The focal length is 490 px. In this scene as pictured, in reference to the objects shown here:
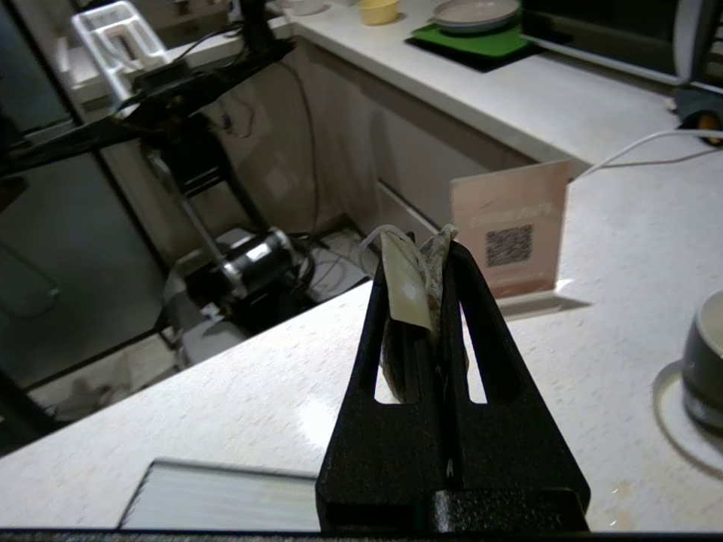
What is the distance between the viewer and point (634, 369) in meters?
0.411

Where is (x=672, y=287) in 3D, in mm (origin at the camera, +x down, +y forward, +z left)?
(17, 465, -304)

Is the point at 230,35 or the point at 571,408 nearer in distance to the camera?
the point at 571,408

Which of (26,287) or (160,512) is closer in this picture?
(160,512)

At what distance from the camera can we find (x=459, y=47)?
0.975 meters

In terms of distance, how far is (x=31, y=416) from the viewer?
134.6 centimetres

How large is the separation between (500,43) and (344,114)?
585 mm

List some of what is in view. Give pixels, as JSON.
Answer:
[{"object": "tea bag", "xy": [404, 289]}]

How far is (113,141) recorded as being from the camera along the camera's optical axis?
122.2 centimetres

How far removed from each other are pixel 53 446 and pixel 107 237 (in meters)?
1.389

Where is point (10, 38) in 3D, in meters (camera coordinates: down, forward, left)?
(-0.593, 1.290, 0.892)

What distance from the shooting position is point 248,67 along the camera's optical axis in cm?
135.7

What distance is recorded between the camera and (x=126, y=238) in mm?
1743

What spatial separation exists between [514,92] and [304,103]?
948 millimetres

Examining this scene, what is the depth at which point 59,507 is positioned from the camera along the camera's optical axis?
16.40 inches

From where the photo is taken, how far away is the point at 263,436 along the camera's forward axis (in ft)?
1.420

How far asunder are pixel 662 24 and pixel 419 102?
46.5 centimetres

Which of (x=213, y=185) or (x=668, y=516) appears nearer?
(x=668, y=516)
